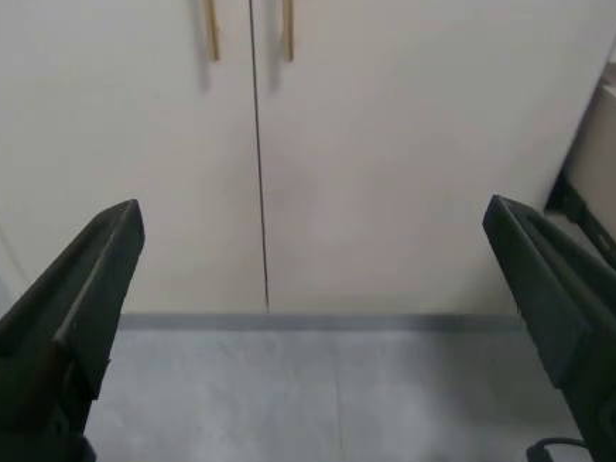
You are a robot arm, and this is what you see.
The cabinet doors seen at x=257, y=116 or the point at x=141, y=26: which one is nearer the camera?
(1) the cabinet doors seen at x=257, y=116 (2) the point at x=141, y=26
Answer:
2
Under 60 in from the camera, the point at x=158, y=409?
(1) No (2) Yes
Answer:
2
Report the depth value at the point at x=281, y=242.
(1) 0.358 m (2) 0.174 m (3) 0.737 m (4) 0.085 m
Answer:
3
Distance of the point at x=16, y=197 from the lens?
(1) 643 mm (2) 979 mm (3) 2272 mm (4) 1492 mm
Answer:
1
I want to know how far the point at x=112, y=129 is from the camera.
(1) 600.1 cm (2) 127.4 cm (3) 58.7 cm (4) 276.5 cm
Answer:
3
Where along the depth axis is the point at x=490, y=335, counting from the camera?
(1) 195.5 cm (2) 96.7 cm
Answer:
2
